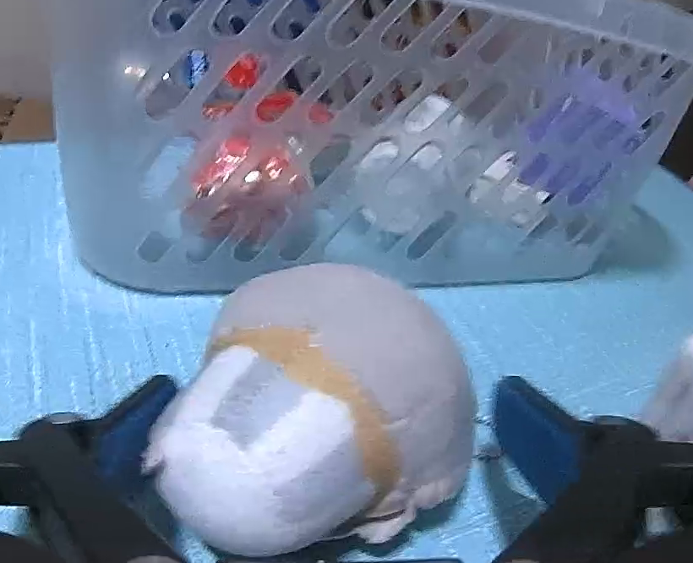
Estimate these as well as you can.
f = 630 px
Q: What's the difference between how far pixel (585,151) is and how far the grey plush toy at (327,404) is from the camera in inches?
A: 4.1 inches.
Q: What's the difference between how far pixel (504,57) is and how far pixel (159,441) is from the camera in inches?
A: 2.5 inches.
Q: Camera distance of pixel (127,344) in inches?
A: 7.5 inches.
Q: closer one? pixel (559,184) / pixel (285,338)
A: Pixel (285,338).
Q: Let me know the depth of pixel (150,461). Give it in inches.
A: 4.5 inches.
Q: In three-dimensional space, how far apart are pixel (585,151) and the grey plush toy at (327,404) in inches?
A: 6.2 inches.
